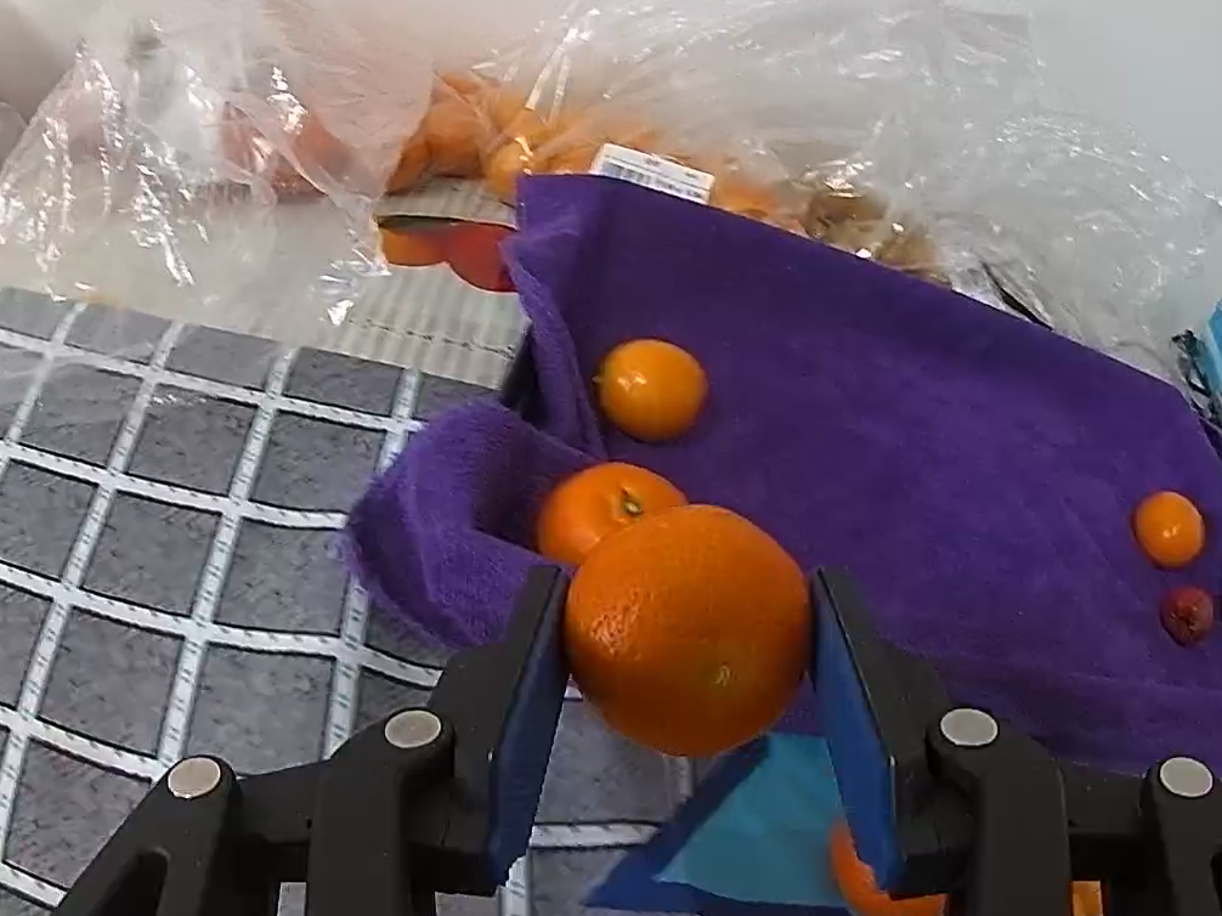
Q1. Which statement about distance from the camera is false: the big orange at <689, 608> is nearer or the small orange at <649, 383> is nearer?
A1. The small orange is nearer.

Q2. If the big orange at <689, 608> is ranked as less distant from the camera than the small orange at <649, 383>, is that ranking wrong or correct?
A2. Correct.

